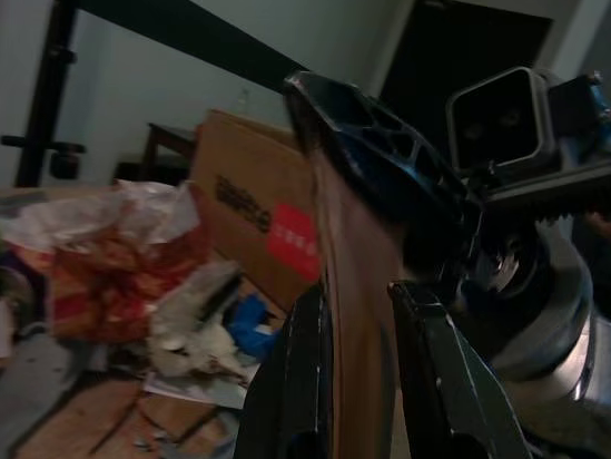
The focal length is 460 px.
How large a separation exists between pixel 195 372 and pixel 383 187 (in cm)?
26.6

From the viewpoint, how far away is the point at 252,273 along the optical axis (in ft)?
1.70

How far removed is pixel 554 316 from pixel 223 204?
0.44m

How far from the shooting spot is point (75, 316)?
10.79 inches

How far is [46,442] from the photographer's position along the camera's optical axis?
26.8cm

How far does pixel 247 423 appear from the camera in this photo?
6.9 centimetres

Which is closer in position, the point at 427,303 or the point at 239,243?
the point at 427,303

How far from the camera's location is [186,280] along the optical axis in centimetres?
30.9

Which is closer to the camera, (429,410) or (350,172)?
(429,410)

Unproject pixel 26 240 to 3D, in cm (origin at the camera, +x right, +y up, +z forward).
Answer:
(-19.8, -0.7, 32.1)

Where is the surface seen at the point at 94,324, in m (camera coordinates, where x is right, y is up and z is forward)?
(-0.132, -0.060, 0.284)

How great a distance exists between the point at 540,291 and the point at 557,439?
8.8 centimetres

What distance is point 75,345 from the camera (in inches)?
12.10

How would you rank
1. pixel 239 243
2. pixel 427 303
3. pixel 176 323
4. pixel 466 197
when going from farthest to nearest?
pixel 239 243, pixel 176 323, pixel 466 197, pixel 427 303

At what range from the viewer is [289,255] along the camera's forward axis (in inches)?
19.10

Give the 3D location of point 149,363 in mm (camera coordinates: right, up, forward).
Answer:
(-114, -98, 332)

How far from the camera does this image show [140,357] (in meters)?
0.33

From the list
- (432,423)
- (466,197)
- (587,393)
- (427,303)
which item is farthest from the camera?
(587,393)

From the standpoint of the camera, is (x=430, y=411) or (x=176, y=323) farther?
(x=176, y=323)

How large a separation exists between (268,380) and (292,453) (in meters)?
0.01

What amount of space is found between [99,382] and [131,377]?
0.02 m

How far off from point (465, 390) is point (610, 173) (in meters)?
0.11

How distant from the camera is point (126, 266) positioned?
29.7cm
